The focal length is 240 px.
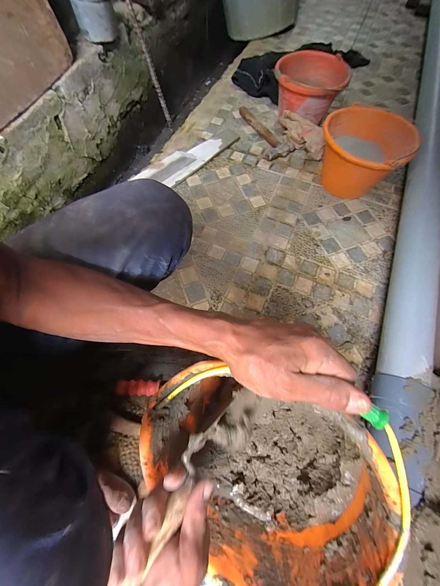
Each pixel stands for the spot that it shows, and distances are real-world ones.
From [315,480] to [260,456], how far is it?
0.298 ft

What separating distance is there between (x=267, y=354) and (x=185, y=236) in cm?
18.2

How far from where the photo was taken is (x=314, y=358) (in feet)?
0.678

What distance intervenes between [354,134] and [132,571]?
1.068 metres

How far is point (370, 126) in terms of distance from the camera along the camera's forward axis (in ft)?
2.406

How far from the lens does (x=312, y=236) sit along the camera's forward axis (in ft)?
2.309

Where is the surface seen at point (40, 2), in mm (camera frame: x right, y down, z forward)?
(-451, -730, 594)

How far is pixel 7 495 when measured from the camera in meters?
0.125

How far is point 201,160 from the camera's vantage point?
815 millimetres

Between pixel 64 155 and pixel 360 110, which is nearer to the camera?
pixel 360 110

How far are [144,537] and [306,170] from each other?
3.179 feet

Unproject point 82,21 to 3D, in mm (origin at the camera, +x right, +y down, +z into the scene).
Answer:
(-419, -827, 720)

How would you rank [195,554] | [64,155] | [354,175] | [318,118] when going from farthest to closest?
[318,118]
[64,155]
[354,175]
[195,554]

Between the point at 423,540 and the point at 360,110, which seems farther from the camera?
the point at 360,110

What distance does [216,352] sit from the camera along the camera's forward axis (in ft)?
0.749

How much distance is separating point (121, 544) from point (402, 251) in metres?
0.769

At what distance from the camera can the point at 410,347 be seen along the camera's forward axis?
0.474 m

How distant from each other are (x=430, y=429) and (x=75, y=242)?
61.3 centimetres

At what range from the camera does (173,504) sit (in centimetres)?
26.0

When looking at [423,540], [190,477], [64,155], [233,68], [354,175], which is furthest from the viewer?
[233,68]

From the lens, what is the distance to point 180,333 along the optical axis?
0.235 metres

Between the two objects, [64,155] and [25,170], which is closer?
[25,170]

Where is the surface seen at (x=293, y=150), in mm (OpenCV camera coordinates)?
(261, -510, 847)
